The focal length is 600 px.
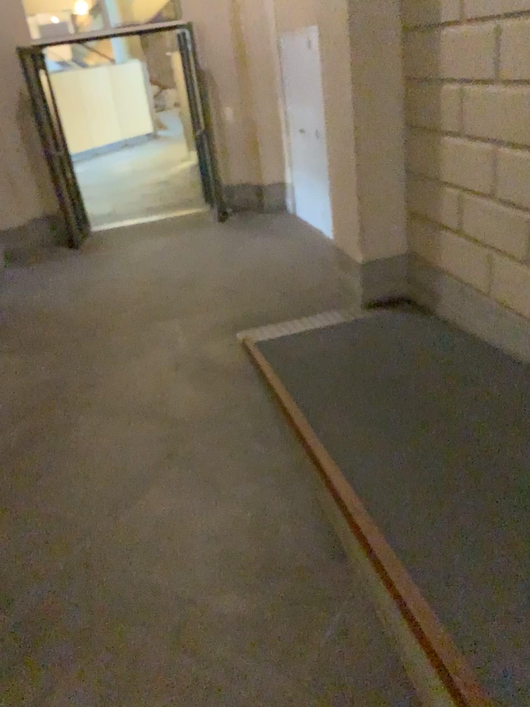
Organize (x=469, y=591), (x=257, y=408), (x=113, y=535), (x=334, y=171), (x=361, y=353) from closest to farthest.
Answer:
1. (x=469, y=591)
2. (x=113, y=535)
3. (x=257, y=408)
4. (x=361, y=353)
5. (x=334, y=171)

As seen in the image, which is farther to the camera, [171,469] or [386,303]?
[386,303]

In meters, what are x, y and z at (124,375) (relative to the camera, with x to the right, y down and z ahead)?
(-0.91, 0.19, 3.88)

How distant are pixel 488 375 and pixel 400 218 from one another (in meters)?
1.59

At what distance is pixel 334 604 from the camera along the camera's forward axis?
2.08 meters

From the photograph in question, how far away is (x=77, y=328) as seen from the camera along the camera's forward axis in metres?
4.70

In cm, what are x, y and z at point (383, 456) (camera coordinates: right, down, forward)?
(50, 46, 248)

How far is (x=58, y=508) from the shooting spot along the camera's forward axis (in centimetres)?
276

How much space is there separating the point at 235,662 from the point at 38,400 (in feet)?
7.64

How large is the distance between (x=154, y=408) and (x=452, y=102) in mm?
2367

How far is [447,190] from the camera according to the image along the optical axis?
3.50m

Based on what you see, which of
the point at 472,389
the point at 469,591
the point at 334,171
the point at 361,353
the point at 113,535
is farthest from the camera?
the point at 334,171

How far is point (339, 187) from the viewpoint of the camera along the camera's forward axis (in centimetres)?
411

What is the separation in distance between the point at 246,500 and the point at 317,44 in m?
3.03

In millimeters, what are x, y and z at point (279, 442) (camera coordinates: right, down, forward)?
(76, 482, 2992)

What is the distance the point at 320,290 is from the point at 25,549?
2.95 metres

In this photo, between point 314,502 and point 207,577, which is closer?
point 207,577

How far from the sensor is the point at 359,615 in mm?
2025

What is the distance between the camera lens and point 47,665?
2027 millimetres

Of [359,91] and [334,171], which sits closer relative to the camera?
[359,91]

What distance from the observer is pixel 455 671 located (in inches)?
57.4

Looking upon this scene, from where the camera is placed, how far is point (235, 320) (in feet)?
14.6

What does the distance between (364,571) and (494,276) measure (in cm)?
184
